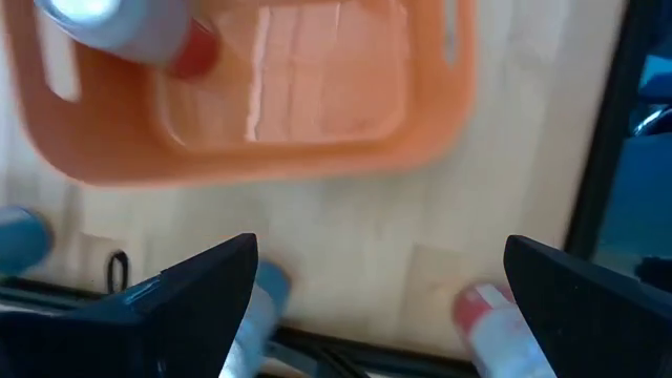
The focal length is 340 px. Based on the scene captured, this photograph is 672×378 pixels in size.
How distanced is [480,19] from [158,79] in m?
0.297

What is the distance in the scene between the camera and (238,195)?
12.91 inches

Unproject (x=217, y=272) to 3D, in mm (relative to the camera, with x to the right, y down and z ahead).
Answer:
(-29, 19, 82)

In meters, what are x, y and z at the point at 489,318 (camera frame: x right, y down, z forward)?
(0.126, 0.105, 0.282)

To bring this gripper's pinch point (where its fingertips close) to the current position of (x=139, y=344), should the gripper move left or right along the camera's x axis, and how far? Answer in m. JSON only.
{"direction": "left", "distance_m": 0.044}

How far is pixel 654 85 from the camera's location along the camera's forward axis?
0.969ft

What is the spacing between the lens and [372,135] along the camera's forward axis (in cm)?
31.3

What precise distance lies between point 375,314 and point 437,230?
0.105 m

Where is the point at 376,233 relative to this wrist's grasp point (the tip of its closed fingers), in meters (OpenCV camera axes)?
(0.026, 0.020, 0.219)

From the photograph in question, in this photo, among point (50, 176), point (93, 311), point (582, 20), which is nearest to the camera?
point (93, 311)

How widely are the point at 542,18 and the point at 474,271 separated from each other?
0.776 ft

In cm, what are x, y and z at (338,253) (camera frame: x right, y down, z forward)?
(0.0, 6.0, 33.3)

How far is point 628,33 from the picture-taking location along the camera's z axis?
0.292m

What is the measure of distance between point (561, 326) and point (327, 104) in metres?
0.265

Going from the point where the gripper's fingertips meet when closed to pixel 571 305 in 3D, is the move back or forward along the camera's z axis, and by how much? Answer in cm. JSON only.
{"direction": "back", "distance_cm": 3.3}

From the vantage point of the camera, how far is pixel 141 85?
12.20 inches

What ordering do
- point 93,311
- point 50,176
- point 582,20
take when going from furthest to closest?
point 50,176
point 582,20
point 93,311

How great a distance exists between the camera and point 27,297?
336mm

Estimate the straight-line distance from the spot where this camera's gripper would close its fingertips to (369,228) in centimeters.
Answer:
22.0

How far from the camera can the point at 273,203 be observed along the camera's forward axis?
1.075 feet

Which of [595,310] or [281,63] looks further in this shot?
[281,63]

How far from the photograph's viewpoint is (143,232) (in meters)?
0.338

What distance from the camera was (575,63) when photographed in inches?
11.74

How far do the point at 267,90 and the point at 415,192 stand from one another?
0.167 meters

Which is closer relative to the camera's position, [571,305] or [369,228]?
[571,305]

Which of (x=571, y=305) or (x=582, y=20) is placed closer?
(x=571, y=305)

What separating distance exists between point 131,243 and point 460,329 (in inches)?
13.09
